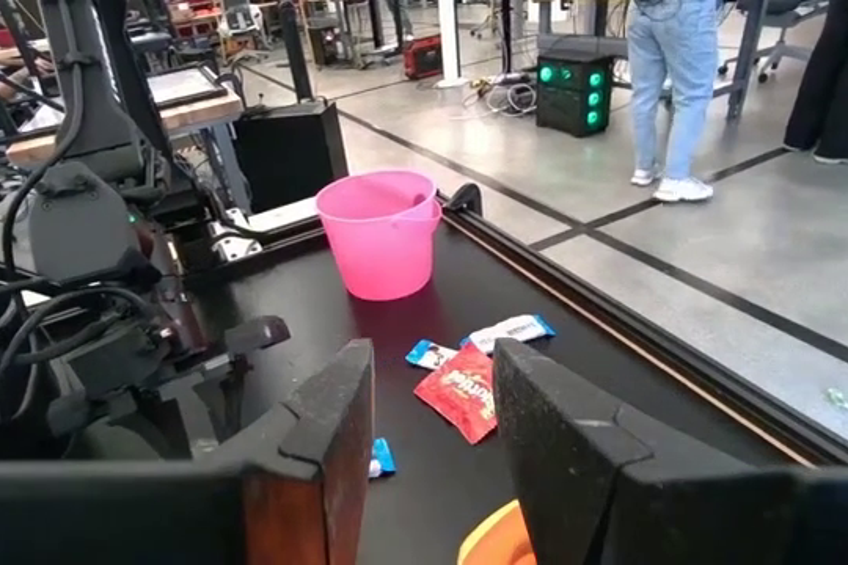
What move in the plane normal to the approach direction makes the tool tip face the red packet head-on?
right by 0.051 meters, then down by 0.202 meters
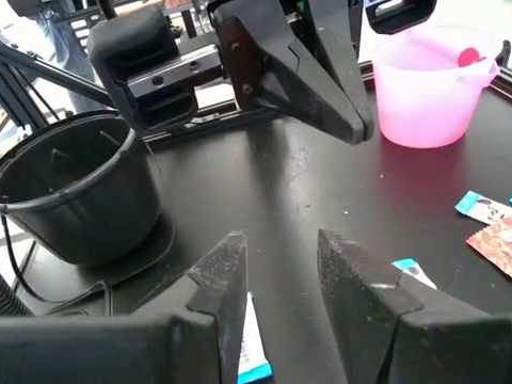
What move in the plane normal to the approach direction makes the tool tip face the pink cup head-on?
right by 0.199 meters, then up by 0.024 meters
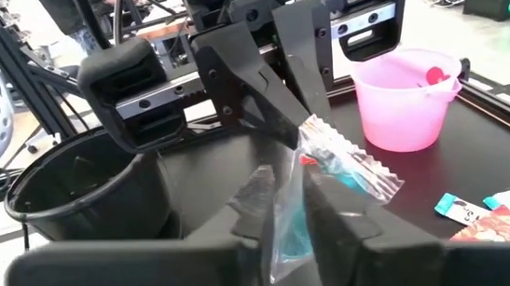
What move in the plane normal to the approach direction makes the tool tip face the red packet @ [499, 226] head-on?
right by 0.244 meters, then down by 0.151 meters
